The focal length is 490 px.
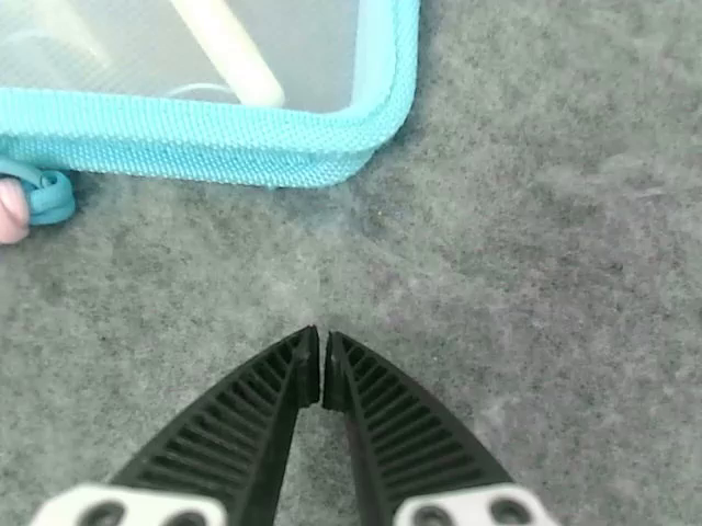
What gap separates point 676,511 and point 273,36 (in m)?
0.178

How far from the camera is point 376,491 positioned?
0.258 ft

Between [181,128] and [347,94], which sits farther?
[347,94]

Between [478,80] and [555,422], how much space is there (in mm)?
101

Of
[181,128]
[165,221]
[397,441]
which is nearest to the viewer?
[397,441]

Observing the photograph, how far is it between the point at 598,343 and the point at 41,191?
15.4cm

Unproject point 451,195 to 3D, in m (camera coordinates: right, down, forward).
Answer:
(0.026, -0.020, 0.143)

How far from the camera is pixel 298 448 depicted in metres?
0.133

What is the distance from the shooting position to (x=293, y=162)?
0.129m

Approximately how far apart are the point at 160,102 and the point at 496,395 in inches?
4.50

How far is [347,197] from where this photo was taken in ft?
0.463

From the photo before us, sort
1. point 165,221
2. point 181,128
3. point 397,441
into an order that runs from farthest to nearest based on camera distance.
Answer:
point 165,221
point 181,128
point 397,441

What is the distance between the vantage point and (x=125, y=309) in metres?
0.134

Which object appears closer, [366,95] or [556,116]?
[366,95]

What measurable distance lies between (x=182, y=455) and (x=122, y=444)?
0.058 meters

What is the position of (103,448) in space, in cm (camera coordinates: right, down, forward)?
(-6.7, 4.9, 13.0)

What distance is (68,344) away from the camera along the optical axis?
0.132 meters

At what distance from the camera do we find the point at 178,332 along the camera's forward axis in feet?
0.440

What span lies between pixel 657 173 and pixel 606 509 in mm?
98

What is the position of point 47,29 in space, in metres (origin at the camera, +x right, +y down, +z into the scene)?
(-0.088, -0.066, 0.138)

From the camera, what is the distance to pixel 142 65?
14.0 centimetres

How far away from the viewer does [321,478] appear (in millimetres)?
133
